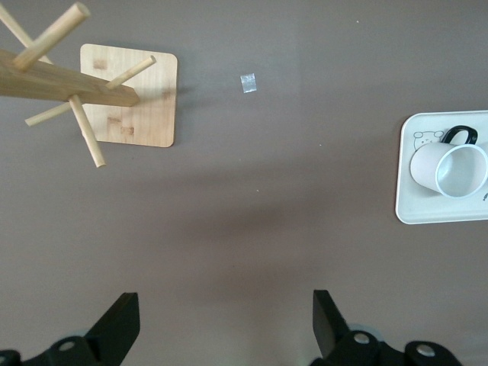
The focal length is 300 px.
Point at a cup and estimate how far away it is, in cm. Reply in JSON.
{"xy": [453, 171], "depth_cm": 57.8}
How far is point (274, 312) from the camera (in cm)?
63.4
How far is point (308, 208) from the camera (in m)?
0.584
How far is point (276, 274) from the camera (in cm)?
61.3
